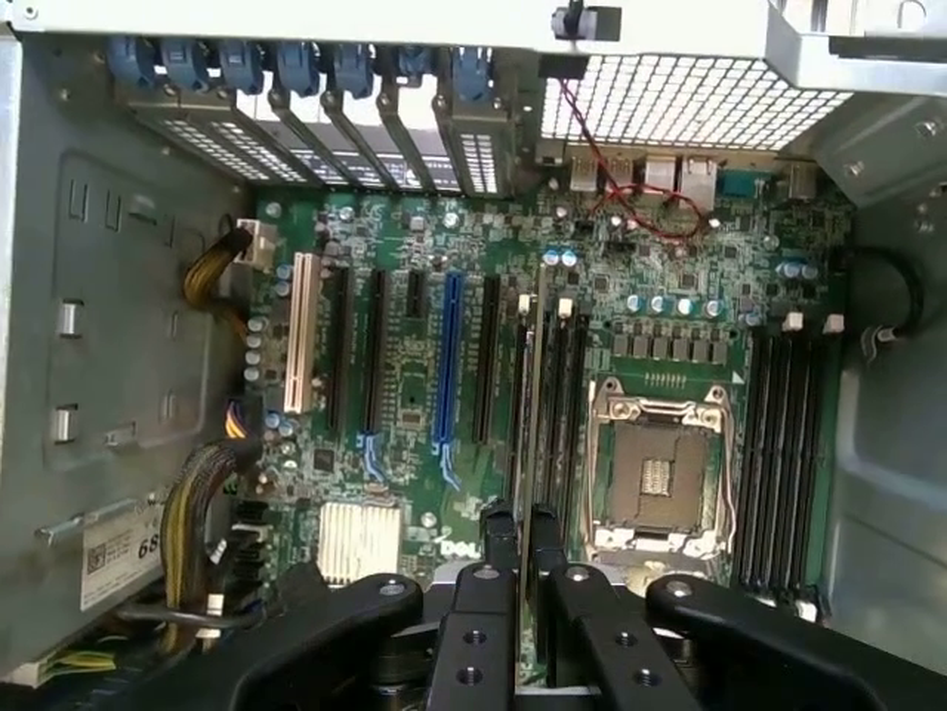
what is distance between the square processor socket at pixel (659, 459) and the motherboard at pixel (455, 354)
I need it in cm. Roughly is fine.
About 12 cm apart.
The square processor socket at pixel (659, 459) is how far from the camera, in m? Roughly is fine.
The depth is 0.31 m.
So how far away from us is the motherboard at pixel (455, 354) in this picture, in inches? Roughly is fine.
Close to 12 in.
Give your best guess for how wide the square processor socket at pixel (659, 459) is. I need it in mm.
About 49 mm across.
